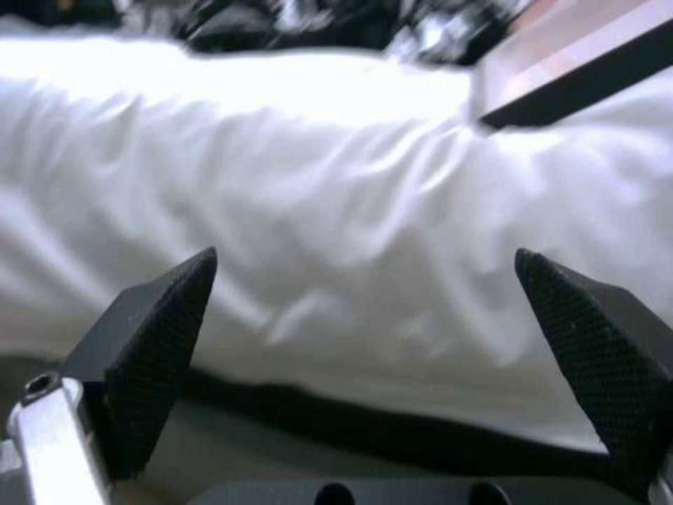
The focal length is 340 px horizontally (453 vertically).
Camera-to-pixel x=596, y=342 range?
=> 8.6 cm.
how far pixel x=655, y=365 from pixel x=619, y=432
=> 1.6 cm.
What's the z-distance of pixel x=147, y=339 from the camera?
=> 8.1 cm.
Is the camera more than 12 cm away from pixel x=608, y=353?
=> Nope.
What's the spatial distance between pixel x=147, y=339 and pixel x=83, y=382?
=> 1.4 cm.
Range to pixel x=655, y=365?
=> 7.2 cm.
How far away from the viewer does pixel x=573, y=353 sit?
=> 9.5 cm.
